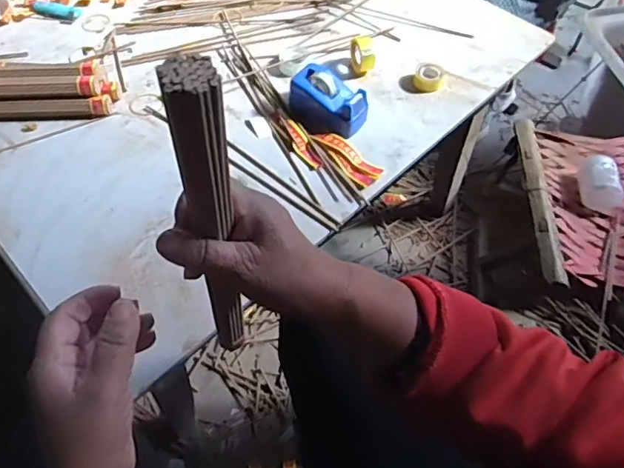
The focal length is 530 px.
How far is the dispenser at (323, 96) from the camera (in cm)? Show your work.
Edges: (288, 102), (368, 102)
Physical span ≈ 10.4 cm
Span in pixels = 368 − 288 = 80 px
Distance = focal length × physical span ÷ span in pixels = 530 × 10.4 ÷ 80 = 68.9 cm
